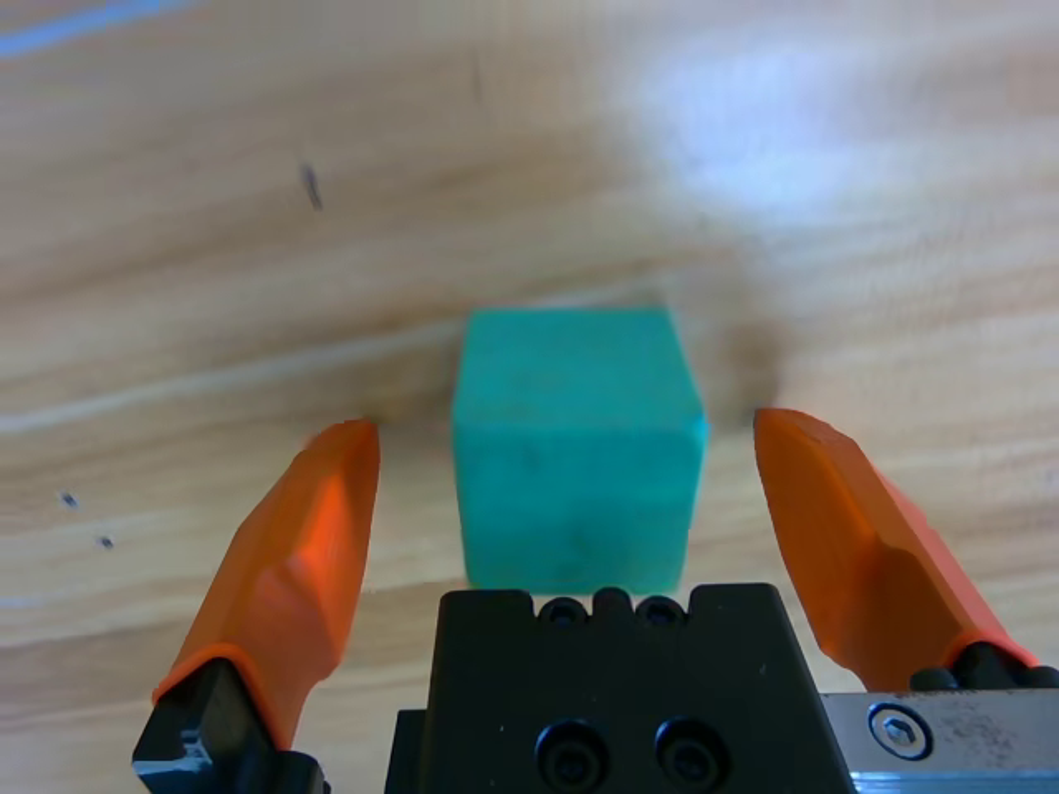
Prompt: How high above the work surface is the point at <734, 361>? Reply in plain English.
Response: Its height is 0 mm.

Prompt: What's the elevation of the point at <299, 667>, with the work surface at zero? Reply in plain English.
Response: It's 63 mm up.

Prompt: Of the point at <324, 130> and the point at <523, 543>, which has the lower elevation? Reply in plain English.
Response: The point at <324, 130> is lower.

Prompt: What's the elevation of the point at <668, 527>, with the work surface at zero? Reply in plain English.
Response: It's 41 mm up.

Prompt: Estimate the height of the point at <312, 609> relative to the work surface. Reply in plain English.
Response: It's 56 mm up.

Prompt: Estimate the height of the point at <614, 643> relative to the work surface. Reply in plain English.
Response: Its height is 77 mm.

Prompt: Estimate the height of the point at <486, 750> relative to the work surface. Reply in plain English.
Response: Its height is 89 mm.

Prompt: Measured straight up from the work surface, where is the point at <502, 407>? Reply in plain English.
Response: Its height is 35 mm.

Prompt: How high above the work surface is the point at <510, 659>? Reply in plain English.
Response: It's 78 mm up.

